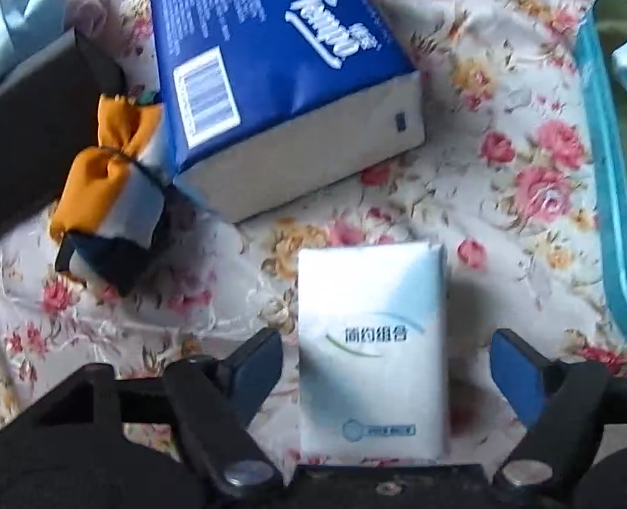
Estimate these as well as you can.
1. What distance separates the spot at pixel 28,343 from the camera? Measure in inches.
Roughly 9.0 in from the viewpoint.
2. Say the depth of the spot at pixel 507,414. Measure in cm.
About 17.0 cm.
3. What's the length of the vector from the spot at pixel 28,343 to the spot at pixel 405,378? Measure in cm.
Around 21.1 cm.
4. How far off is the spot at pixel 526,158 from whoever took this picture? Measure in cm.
Looks like 20.1 cm.
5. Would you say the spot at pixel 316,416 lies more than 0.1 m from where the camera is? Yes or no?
Yes.
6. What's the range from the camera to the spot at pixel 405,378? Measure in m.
I'd estimate 0.127 m.
